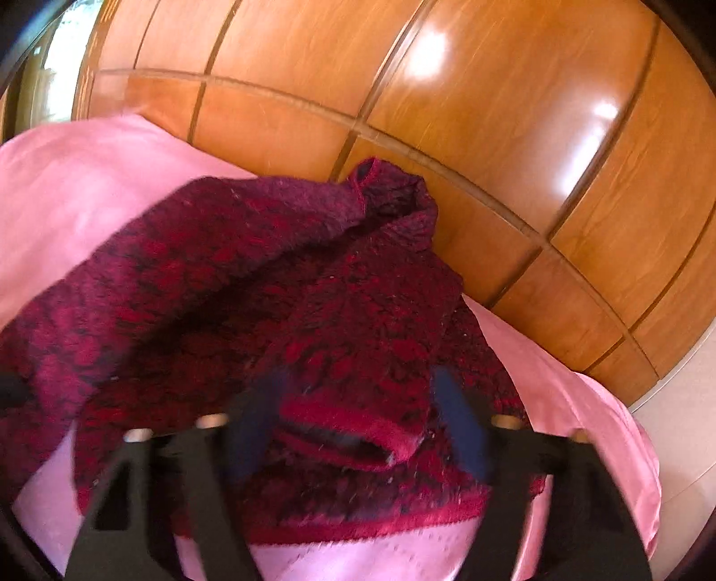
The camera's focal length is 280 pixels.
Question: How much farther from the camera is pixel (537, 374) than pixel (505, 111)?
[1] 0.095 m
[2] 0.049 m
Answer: 1

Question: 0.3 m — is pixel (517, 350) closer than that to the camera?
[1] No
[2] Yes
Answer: 1

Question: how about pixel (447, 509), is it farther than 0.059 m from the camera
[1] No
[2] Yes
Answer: 2

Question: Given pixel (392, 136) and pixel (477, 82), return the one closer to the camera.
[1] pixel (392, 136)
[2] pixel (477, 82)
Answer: 2

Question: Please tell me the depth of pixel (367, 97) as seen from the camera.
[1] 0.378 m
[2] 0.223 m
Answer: 1

